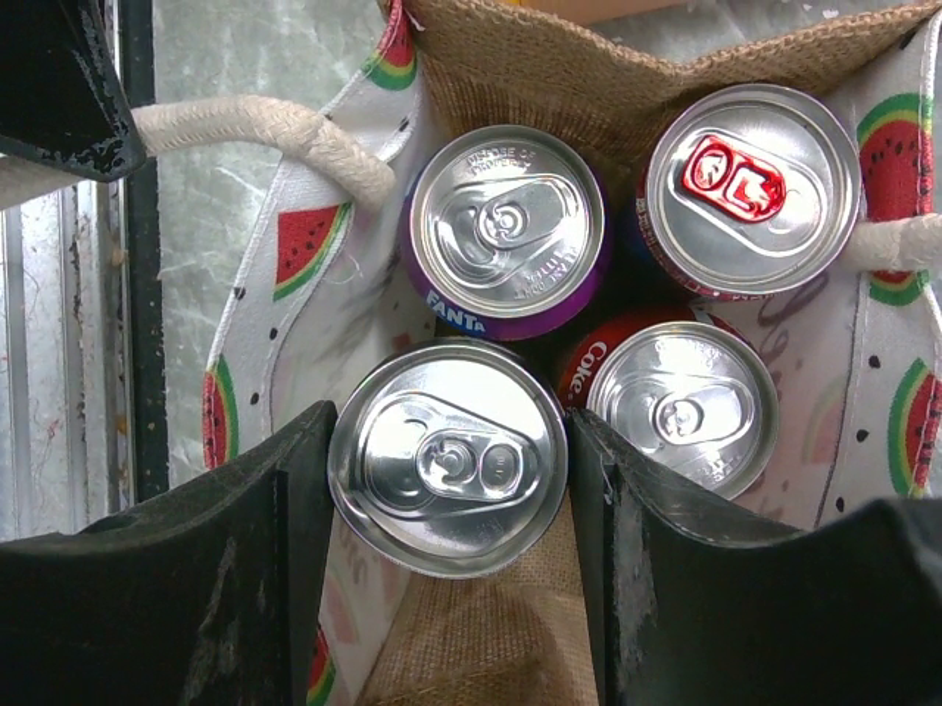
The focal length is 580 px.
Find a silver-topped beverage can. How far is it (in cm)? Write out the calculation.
Pixel: (446, 464)
Edges: (367, 376), (534, 543)
Size in the image = √((534 - 367)² + (543 - 376)²) = 236 px
Actual size ≈ 5.3 cm
Distance from the camera = focal length × actual size / size in the image = 580 × 5.3 / 236 = 13.0 cm
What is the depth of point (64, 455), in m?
0.29
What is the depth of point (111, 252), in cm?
29.2
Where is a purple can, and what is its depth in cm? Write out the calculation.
Pixel: (505, 243)
Edges: (484, 128), (522, 337)
Size in the image = √((522 - 484)² + (337 - 128)²) = 212 px
Actual size ≈ 5.9 cm
Distance from the camera = focal length × actual size / size in the image = 580 × 5.9 / 212 = 16.1 cm
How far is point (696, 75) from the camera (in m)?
0.13
